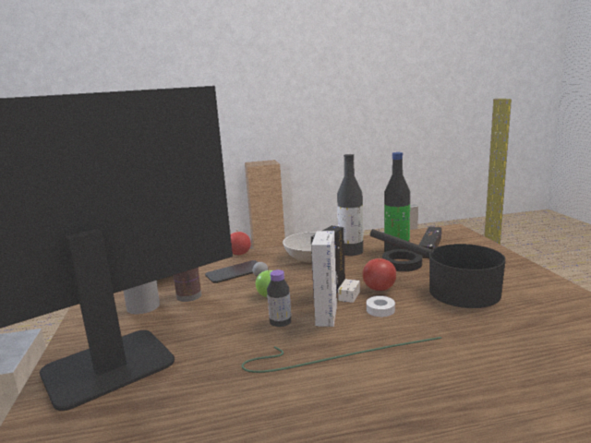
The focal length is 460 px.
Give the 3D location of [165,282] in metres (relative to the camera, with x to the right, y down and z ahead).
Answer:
(-0.360, 0.170, 1.275)

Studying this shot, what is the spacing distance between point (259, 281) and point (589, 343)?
0.704 meters

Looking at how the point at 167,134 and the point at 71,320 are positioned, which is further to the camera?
the point at 71,320

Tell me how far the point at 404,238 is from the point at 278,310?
52.7cm

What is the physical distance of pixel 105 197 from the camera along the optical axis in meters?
0.828

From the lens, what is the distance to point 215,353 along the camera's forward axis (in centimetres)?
92.6

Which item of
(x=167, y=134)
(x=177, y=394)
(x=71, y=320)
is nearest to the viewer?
(x=177, y=394)

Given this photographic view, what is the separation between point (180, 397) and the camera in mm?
799

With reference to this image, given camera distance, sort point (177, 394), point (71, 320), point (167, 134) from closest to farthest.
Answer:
1. point (177, 394)
2. point (167, 134)
3. point (71, 320)

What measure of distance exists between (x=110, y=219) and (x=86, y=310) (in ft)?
0.551

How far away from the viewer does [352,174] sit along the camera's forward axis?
4.396 ft

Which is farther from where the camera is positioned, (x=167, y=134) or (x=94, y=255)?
(x=167, y=134)

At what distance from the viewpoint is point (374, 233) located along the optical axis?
1.214m

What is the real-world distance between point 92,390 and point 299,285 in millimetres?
556

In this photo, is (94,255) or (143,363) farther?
(143,363)

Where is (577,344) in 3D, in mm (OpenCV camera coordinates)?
(541, 236, 882)

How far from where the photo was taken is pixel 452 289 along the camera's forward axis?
104.3 cm

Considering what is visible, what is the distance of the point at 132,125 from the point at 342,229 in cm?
54.4

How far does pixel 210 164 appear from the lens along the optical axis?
0.944 meters

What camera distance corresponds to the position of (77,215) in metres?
0.804

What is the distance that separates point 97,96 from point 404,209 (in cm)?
87.3

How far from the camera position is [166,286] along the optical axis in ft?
4.105

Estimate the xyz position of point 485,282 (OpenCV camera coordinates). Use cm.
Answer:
(42.1, 13.6, 102.0)
